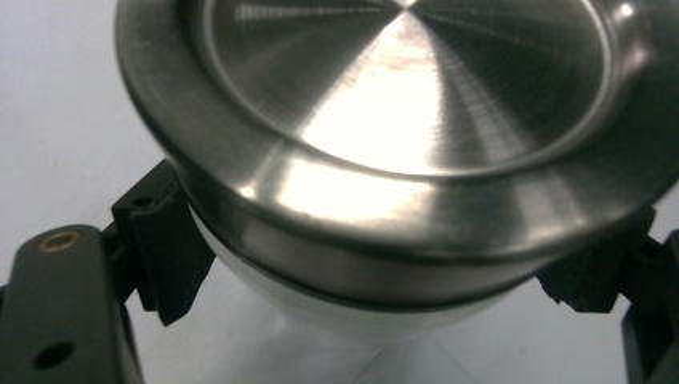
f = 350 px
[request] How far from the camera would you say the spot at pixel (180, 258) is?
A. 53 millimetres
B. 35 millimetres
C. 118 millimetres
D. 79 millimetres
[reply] D
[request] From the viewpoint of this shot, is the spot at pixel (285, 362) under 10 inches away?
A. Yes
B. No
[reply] A
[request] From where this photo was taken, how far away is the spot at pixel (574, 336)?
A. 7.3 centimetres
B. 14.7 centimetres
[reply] B
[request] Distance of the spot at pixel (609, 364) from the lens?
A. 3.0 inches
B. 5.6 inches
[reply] B
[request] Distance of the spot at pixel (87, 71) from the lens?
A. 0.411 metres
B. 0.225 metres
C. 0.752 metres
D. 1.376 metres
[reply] B
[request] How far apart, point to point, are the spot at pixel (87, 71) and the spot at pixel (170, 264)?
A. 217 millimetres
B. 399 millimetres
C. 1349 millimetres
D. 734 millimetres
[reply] A
